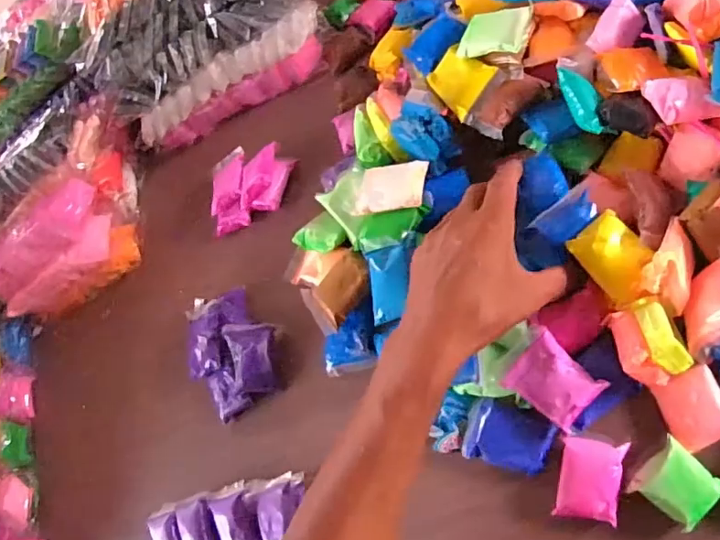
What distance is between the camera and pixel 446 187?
0.487 m

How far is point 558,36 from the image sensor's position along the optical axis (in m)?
0.435

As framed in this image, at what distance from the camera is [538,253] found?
1.349 ft

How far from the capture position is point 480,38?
0.444 meters

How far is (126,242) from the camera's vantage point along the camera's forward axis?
27.26 inches

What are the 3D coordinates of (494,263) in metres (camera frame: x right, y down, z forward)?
(0.089, -0.004, 0.365)

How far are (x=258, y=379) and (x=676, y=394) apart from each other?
36.7 centimetres

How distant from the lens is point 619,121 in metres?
0.388

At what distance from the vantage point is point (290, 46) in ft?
1.989

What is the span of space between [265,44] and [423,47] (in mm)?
222

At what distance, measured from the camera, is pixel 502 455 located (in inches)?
15.55

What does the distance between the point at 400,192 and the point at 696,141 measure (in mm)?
248

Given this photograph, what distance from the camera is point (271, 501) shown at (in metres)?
0.461

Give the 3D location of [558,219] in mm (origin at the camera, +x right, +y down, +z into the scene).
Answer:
(147, -38, 400)

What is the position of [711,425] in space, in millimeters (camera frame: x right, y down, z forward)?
(236, 112, 323)

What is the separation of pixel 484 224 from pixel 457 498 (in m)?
0.208

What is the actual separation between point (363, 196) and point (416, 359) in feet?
0.609
